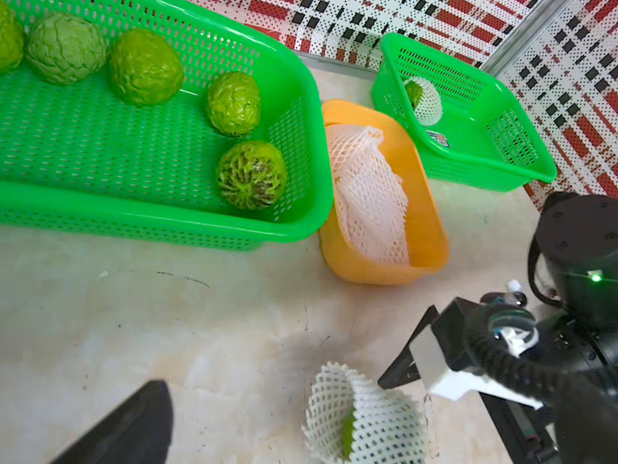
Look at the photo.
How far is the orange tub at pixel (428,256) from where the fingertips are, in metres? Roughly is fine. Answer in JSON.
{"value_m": 0.43}
